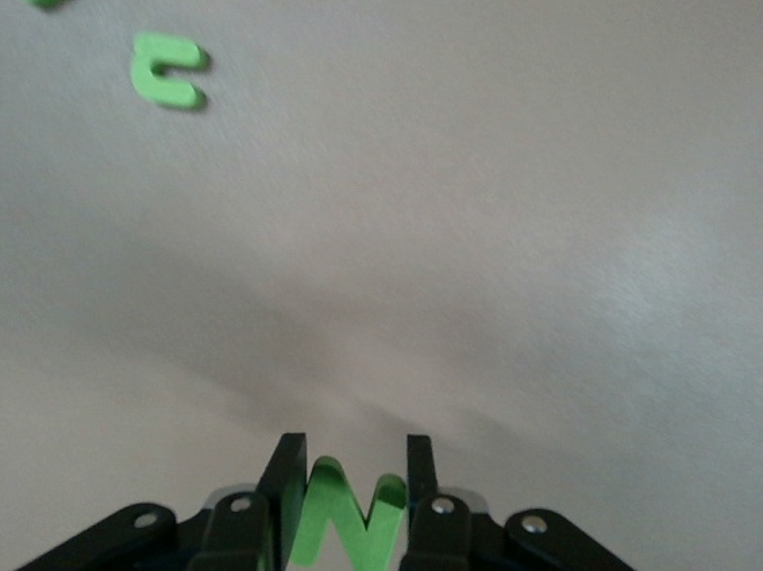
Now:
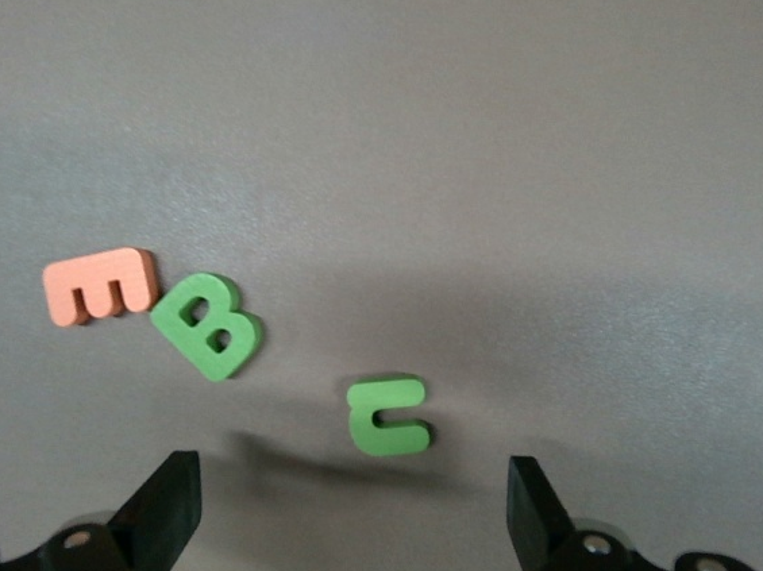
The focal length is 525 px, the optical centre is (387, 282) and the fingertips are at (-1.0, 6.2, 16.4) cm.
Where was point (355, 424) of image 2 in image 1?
[134, 66]
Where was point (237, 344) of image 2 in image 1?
out of view
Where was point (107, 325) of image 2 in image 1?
out of view
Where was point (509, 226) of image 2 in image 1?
out of view
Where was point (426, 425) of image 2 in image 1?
[199, 91]
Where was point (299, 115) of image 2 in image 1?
out of view
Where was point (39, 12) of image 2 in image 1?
out of view
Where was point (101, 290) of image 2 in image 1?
out of view
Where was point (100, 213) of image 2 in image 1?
out of view
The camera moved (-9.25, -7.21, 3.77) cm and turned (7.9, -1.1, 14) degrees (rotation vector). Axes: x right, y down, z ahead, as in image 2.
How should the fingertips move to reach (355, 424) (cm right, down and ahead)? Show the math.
Match in image 1: (134, 66)
Lens distortion: small
With the camera's turn undone = (134, 66) rotated by (-7.9, 1.1, -14) degrees = (121, 210)
Shift in x = 121 - 355 = -234 px
Pixels from centre = 121 - 387 = -266 px
Depth = (focal length * move right - pixels from centre * move ahead) / shift = (525 * (-9.25) - (-266) * 3.77) / (-234) = (-4856.25 - (-1002.82)) / (-234) = -3853.43 / (-234) = 16.5 cm
Right of the camera = (x - centre x) * depth / focal length = (355 - 387) * 16.5 / 525 = -1.0 cm
Down from the camera = (y - centre y) * depth / focal length = (424 - 282) * 16.5 / 525 = 4.5 cm
Offset = (right, down, depth) - fingertips = (-1.0, 4.5, 16.5) - (-1.0, 6.2, 16.4) = (0.0, -1.7, 0.1) cm
Between the fingers? maybe
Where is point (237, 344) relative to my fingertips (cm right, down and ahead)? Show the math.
Match in image 1: out of view, so can't triangulate
Depth ~ 16.3 cm
Right of the camera = (x - centre x) * depth / focal length = (237 - 387) * 16.3 / 525 = -4.7 cm
Down from the camera = (y - centre y) * depth / focal length = (344 - 282) * 16.3 / 525 = 1.9 cm
Offset = (right, down, depth) - fingertips = (-4.7, 1.9, 16.3) - (-1.0, 6.2, 16.4) = (-3.7, -4.3, -0.1) cm
Between the fingers? no
